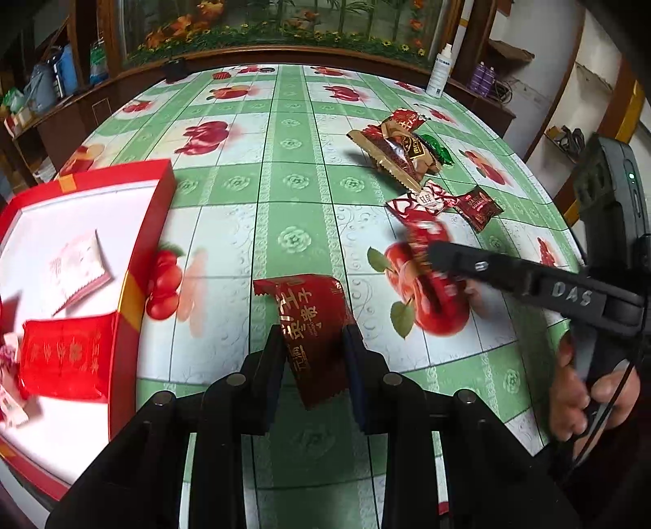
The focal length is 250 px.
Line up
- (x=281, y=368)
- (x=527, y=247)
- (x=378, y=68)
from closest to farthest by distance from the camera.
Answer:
(x=281, y=368) < (x=527, y=247) < (x=378, y=68)

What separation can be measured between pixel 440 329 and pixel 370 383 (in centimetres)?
9.6

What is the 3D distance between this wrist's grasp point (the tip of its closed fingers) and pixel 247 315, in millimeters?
40

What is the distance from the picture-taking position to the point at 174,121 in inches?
10.81

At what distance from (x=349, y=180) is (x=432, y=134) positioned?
230mm

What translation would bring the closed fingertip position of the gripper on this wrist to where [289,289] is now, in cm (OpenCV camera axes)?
(-1.1, -2.5, -1.6)

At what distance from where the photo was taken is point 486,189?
259mm

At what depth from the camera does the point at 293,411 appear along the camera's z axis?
11.4cm

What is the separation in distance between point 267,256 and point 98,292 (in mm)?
127

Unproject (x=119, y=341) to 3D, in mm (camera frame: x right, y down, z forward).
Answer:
(-100, 38, 97)

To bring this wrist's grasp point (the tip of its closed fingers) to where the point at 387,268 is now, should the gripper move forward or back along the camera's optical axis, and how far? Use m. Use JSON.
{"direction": "forward", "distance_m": 0.040}

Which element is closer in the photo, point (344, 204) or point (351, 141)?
point (344, 204)

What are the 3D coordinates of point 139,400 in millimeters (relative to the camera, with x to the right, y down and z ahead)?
(-98, 75, 101)

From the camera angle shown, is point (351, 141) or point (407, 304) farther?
point (351, 141)

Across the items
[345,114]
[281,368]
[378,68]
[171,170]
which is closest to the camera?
[281,368]

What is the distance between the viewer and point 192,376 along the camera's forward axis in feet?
0.38

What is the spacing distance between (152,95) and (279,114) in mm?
345

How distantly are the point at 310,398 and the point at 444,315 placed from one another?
0.348 ft

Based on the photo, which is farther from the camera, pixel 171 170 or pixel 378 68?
pixel 378 68

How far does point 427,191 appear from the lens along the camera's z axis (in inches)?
8.10

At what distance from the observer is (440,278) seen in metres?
0.14

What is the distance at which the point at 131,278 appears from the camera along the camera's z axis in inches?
4.57

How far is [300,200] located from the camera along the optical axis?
199mm

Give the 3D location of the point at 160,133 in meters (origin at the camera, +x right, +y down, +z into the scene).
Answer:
(-0.205, -0.179, 0.255)

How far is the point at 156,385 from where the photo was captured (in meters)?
0.11

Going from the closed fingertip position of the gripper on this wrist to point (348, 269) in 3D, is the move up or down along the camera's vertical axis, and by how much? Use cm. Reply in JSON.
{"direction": "up", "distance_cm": 3.3}

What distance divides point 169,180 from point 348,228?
154 mm
